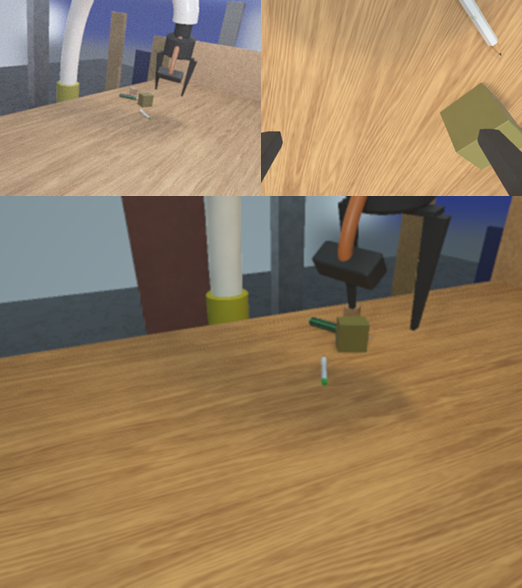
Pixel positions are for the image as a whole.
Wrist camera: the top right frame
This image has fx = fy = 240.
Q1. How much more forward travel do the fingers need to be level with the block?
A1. 0.073 m

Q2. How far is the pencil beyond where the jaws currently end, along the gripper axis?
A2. 0.081 m

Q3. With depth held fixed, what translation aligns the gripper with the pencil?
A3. 0.067 m to the right, then 0.030 m up

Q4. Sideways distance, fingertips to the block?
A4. 0.073 m to the right

